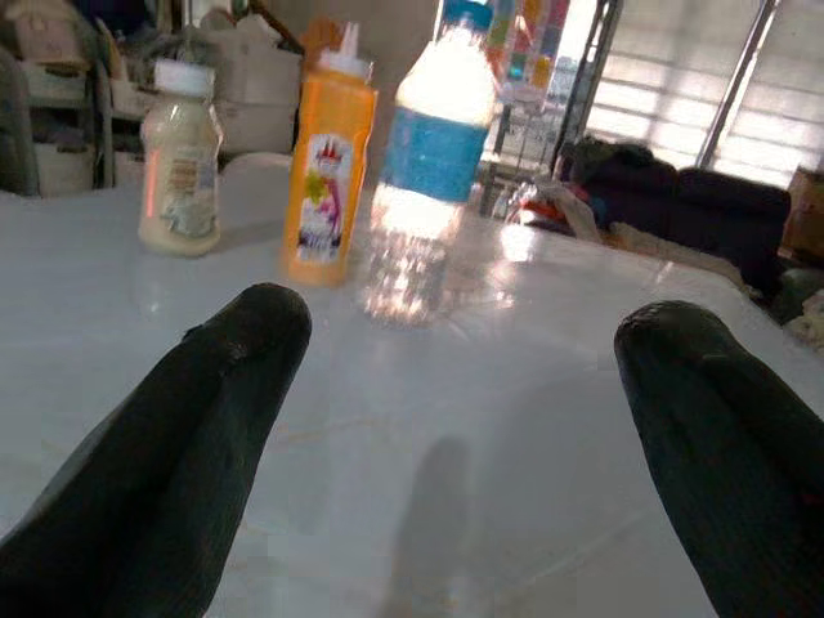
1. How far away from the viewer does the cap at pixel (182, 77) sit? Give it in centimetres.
33.9 centimetres
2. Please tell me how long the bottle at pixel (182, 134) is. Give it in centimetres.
12.8 centimetres
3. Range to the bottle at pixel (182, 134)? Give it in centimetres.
34.7 centimetres
